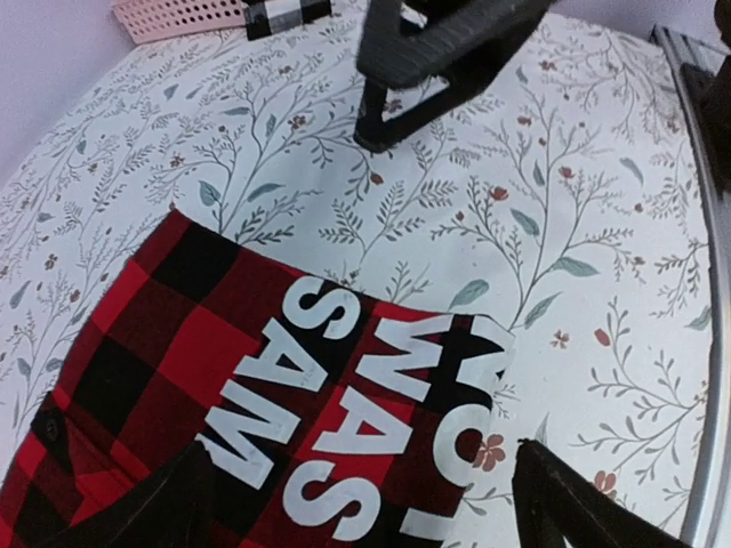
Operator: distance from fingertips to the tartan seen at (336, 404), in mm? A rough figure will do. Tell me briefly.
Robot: Looks like 66 mm.
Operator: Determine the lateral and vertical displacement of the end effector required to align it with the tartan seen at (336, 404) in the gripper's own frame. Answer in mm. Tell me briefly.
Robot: Move the gripper 11 mm left and 33 mm down.
